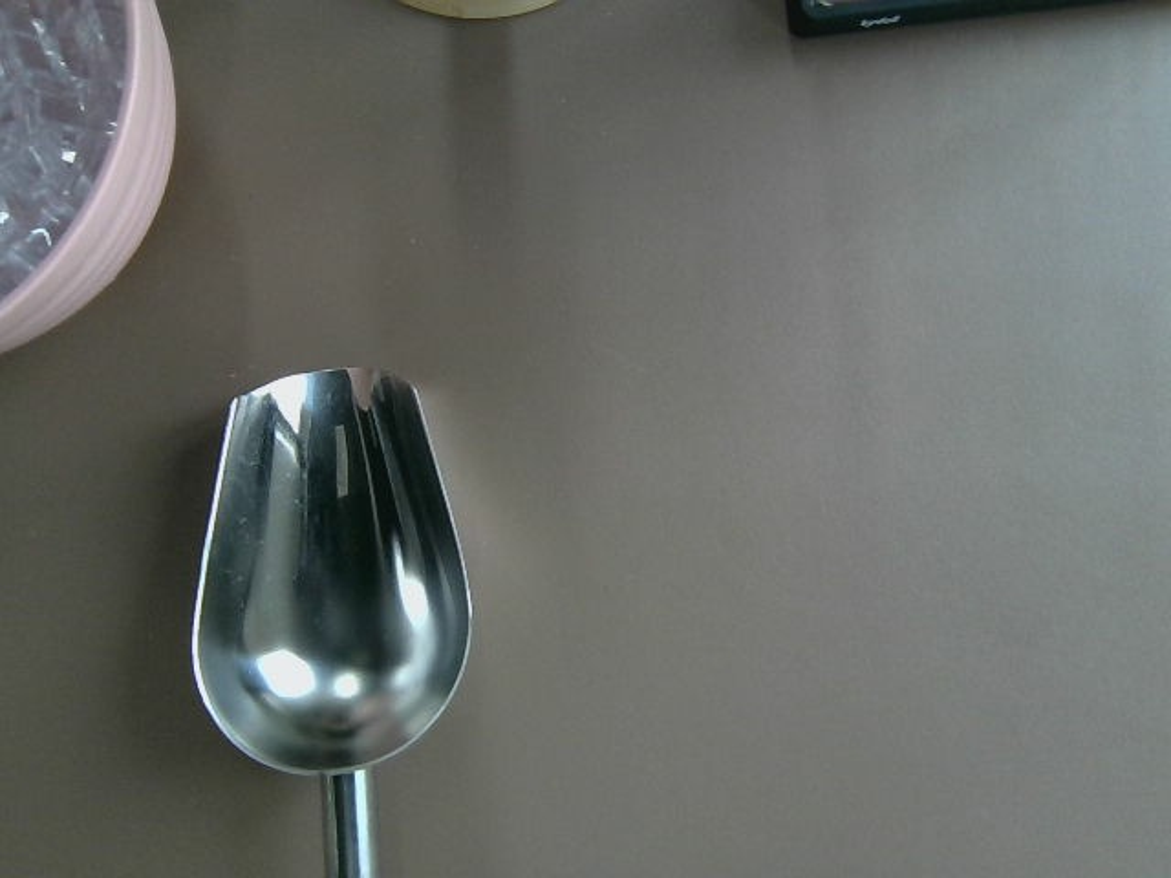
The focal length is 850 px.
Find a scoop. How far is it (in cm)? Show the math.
Pixel: (333, 586)
Edges: (313, 774), (364, 372)
Size in pixels = sqrt((364 - 313)**2 + (774 - 372)**2) = 405 px
Actual size ~ 14.3 cm
Depth = focal length * actual size / size in pixels = 850 * 14.3 / 405 = 30.0 cm
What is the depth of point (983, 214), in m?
0.341
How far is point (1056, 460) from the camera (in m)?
0.340
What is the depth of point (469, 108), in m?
0.335
